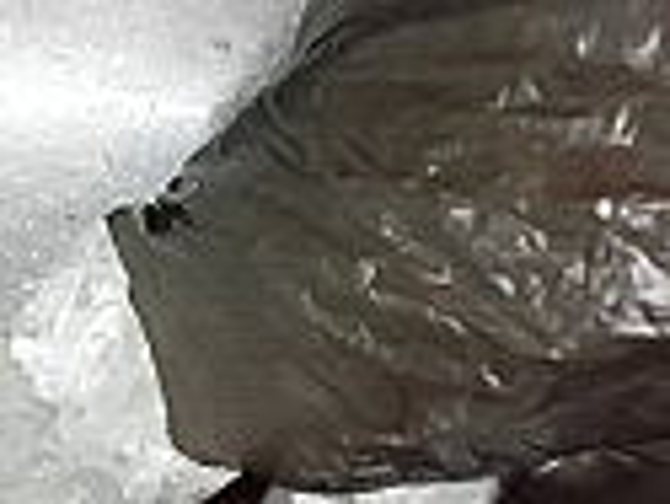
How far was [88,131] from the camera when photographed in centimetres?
22.2

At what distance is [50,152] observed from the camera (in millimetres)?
216

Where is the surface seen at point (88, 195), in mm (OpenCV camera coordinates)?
(-107, -25, 220)

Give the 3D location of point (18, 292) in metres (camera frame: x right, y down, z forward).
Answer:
(-0.129, 0.016, 0.207)

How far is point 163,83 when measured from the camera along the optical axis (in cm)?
23.7

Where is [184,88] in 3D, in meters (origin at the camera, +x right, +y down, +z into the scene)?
(-0.072, -0.079, 0.241)

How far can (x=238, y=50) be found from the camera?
25.2 cm

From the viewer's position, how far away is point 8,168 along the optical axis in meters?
0.209

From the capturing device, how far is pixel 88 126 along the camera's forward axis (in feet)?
0.730

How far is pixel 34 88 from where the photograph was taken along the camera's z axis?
215 mm

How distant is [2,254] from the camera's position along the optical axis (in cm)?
20.6

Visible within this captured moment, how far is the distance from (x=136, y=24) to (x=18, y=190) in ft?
0.303

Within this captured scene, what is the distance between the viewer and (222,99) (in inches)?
9.78
